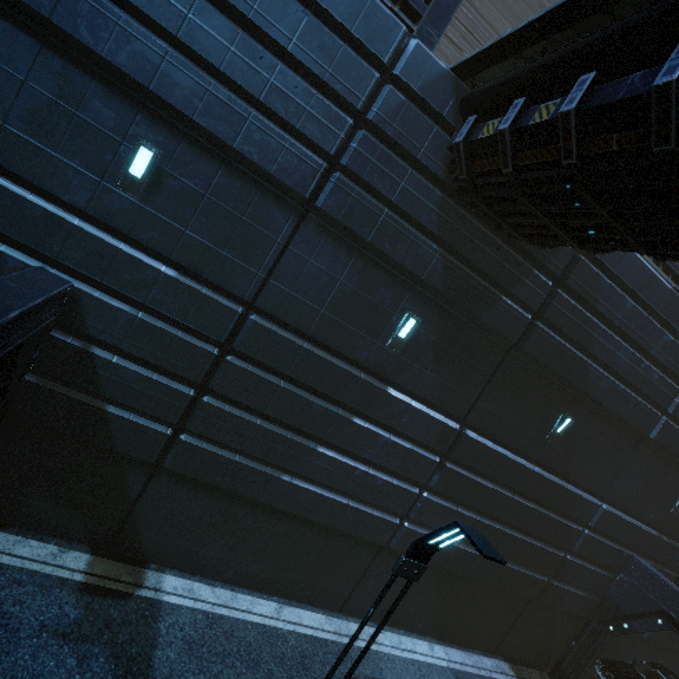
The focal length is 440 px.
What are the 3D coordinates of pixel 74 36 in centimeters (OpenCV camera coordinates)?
(-400, -457, 683)

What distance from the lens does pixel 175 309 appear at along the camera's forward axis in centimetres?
824

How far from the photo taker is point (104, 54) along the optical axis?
275 inches

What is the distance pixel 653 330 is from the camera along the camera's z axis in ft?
38.9

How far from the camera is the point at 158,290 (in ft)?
26.5

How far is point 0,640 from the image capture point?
6739mm

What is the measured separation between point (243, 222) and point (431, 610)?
11.6 metres

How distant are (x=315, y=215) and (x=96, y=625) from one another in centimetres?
839

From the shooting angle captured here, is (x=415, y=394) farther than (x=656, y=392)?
No

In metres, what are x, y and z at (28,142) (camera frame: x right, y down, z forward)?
(-4.94, -3.13, 7.17)

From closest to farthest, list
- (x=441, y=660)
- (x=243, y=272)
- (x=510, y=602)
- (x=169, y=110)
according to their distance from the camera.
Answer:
1. (x=169, y=110)
2. (x=243, y=272)
3. (x=441, y=660)
4. (x=510, y=602)

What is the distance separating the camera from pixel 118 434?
853 cm

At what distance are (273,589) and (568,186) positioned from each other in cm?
1060

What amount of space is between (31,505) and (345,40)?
10530 millimetres

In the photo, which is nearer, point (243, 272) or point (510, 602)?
point (243, 272)

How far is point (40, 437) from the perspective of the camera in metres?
8.35

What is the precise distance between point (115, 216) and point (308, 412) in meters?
5.20

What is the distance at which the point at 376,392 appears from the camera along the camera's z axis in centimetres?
990

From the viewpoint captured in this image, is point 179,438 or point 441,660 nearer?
point 179,438

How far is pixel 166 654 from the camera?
7.97 meters

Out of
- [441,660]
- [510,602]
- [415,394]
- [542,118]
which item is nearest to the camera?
[542,118]

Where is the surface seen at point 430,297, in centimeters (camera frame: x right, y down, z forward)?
(204, -94, 991)

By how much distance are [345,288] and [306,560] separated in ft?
22.0
